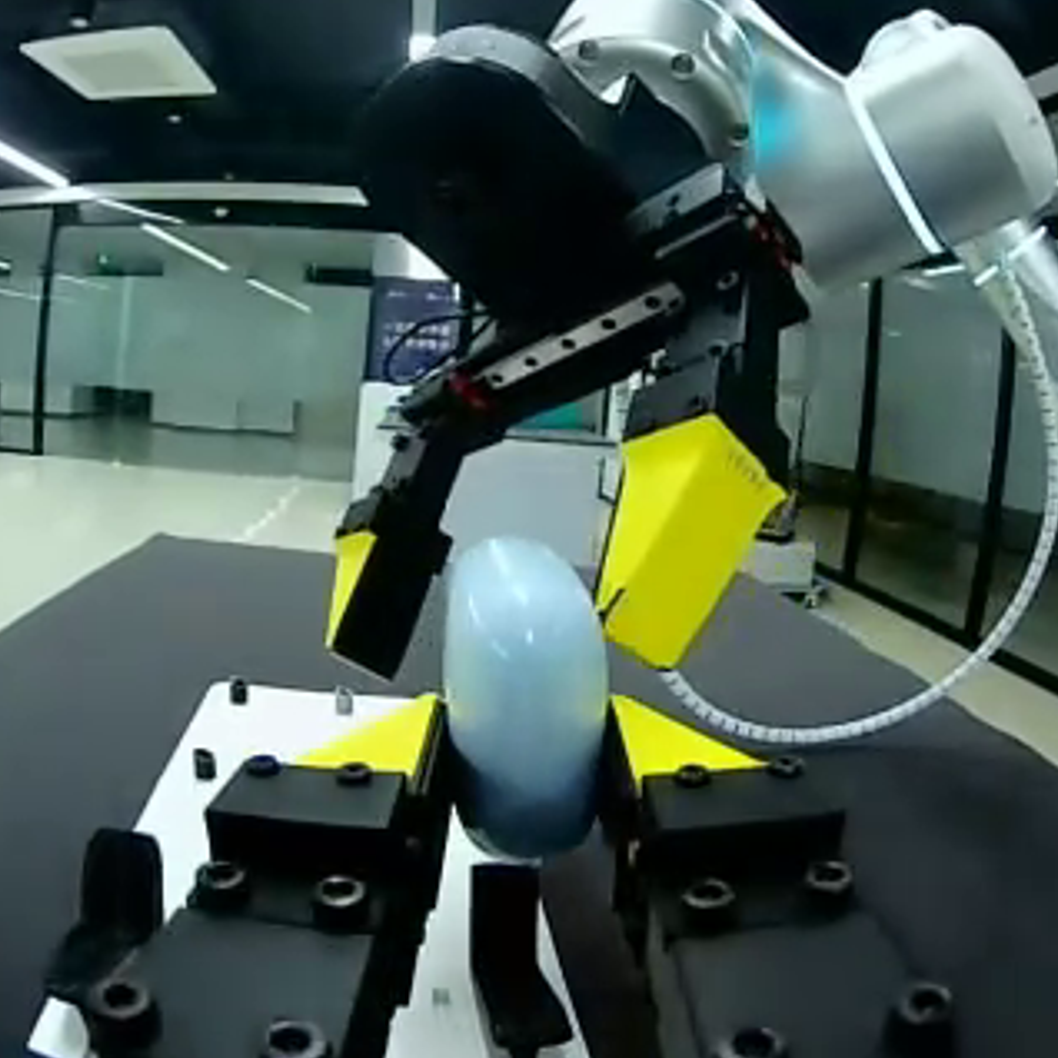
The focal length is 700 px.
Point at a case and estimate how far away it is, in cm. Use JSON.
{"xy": [530, 670], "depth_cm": 9.8}
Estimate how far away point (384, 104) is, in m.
0.167
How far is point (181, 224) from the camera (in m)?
4.506
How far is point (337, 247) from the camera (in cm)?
467.5
